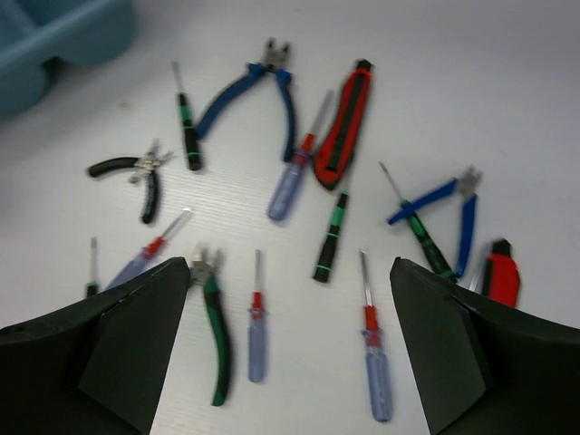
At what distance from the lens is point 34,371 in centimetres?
6.3

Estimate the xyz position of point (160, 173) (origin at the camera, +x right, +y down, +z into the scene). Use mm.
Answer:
(-141, -48, 398)

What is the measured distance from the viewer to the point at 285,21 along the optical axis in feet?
1.432

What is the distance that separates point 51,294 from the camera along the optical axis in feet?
1.224

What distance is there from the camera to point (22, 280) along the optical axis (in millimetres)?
378

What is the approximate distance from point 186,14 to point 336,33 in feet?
0.628

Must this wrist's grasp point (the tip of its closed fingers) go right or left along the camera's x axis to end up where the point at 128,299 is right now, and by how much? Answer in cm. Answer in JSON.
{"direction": "left", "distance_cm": 4.4}

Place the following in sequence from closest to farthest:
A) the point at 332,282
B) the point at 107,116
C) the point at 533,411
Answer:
the point at 533,411 < the point at 332,282 < the point at 107,116

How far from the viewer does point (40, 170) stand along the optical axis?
40.8cm

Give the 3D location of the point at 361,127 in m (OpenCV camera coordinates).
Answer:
(0.083, -0.099, 0.397)

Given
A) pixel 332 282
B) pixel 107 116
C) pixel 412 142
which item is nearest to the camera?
pixel 332 282

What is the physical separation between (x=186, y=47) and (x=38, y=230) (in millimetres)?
273

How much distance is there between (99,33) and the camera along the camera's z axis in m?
0.380

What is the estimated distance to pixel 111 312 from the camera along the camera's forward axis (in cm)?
8.9

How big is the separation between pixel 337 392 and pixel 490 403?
0.291 metres

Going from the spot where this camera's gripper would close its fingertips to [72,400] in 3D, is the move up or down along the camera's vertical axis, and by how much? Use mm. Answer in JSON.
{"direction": "down", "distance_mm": 18}

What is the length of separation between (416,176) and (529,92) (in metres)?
0.166

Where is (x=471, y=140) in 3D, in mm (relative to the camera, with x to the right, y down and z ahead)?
(202, -83, 387)

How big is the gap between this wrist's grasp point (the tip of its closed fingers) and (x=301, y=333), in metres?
0.222

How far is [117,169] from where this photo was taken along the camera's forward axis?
401 millimetres

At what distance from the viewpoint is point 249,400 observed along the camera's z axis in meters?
0.338

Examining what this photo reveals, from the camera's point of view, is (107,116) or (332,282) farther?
(107,116)

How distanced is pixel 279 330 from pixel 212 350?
0.226 feet

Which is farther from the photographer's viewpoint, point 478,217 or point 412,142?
point 412,142

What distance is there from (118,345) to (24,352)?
33 mm

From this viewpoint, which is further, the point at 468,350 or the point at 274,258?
the point at 274,258

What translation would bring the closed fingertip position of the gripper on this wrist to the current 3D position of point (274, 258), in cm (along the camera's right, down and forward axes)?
(-1.3, 2.3, 22.0)
